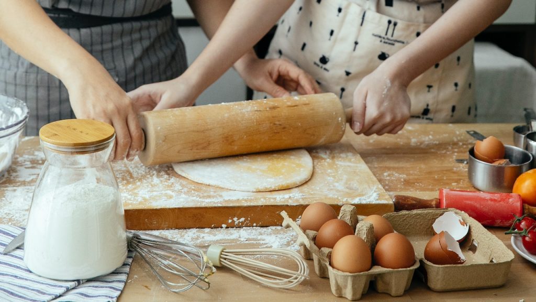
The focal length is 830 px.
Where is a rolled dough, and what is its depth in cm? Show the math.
Position in the image: (251, 170)
Opposite edges: (177, 172), (311, 168)
Size in the image = √((311 - 177)² + (172 - 168)²) = 134 px
True size ≈ 19.6 cm
Distance = focal length × true size / size in the image = 830 × 19.6 / 134 = 121.4 cm
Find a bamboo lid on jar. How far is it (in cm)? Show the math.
Position in the image: (76, 132)
Opposite edges: (39, 133), (114, 132)
Size in the image = √((114 - 39)² + (133 - 132)²) = 75 px
True size ≈ 8.4 cm
Distance = focal length × true size / size in the image = 830 × 8.4 / 75 = 93.0 cm
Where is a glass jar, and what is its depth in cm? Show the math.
Position in the image: (75, 204)
Opposite edges: (72, 279), (79, 119)
Size in the image = √((79 - 72)² + (279 - 119)²) = 160 px
True size ≈ 17.9 cm
Distance = focal length × true size / size in the image = 830 × 17.9 / 160 = 92.9 cm
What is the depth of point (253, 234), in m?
1.094
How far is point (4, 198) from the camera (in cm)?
114.5
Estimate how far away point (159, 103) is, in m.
1.315
